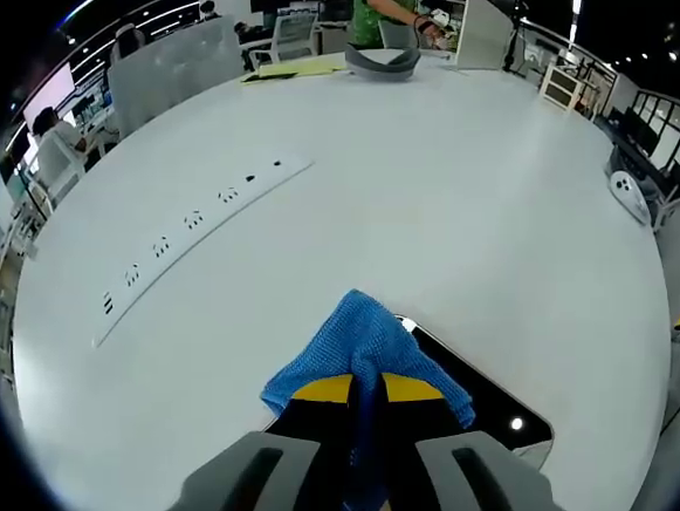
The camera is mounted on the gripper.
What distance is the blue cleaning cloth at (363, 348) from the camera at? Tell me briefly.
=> Depth: 0.111 m.
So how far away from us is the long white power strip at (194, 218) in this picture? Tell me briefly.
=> 0.214 m from the camera.
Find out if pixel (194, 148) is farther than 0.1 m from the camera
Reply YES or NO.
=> YES.
